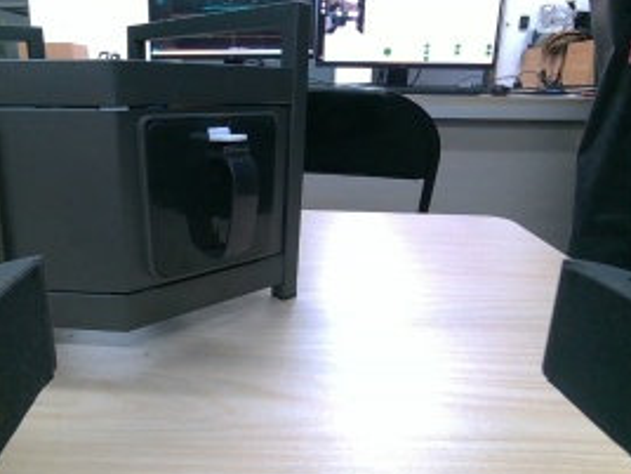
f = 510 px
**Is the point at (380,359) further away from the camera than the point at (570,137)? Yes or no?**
No.

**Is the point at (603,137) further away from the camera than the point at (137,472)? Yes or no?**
Yes.

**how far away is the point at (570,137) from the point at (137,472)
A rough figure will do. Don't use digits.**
Sixty-eight inches.

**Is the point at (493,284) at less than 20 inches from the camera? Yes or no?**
Yes.

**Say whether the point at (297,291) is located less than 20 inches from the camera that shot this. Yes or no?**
Yes.

